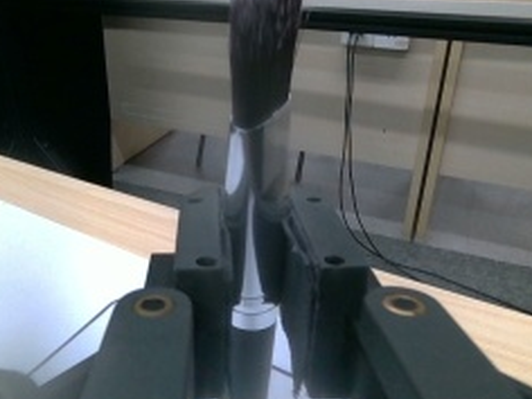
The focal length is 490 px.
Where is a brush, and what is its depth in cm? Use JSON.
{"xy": [258, 208], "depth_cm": 9.0}
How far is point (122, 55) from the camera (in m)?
1.659
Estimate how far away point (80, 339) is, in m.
0.337
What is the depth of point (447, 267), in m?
1.459
